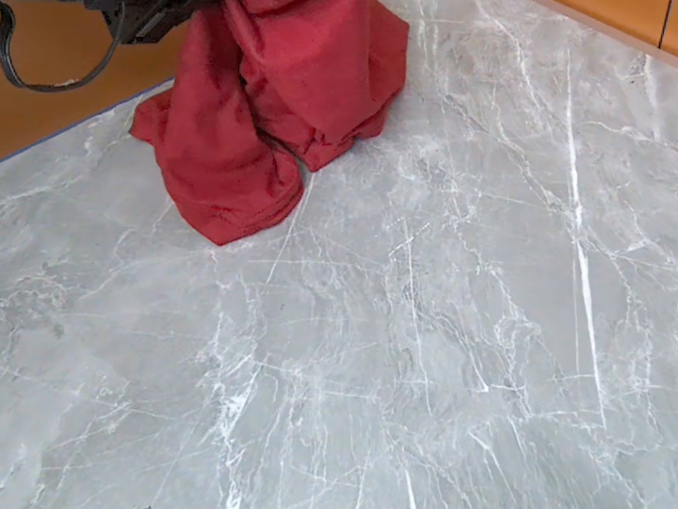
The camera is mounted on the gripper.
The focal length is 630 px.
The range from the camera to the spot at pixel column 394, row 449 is 0.36 m.
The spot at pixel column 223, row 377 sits 0.41 m from the camera.
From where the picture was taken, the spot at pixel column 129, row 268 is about 0.48 m away.
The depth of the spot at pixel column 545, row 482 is 0.33 m.
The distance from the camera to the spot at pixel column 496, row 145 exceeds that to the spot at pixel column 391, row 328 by 0.10 m.
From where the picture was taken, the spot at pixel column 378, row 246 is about 0.46 m away.
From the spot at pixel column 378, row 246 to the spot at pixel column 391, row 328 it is 0.07 m.
